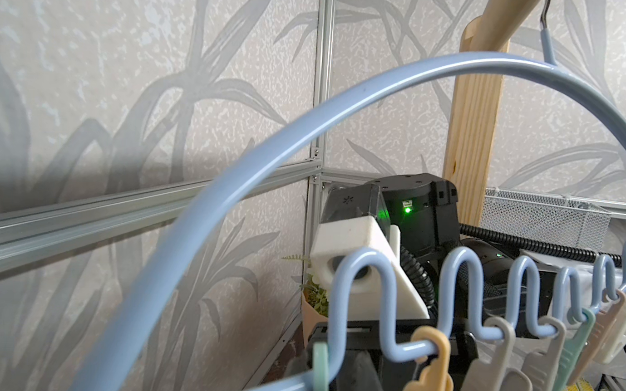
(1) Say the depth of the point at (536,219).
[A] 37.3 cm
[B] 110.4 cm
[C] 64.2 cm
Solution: C
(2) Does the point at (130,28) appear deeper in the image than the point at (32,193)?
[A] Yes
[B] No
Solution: A
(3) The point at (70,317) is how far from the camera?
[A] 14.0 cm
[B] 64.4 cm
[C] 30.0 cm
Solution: C
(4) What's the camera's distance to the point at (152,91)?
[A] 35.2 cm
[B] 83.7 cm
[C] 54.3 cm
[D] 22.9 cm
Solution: A
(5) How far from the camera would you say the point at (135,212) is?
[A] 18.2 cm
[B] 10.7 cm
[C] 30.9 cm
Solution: C
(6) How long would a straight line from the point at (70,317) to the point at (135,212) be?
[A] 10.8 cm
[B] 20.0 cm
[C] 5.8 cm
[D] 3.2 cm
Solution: A
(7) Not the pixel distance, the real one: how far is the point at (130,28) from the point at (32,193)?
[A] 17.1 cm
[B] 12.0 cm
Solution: A
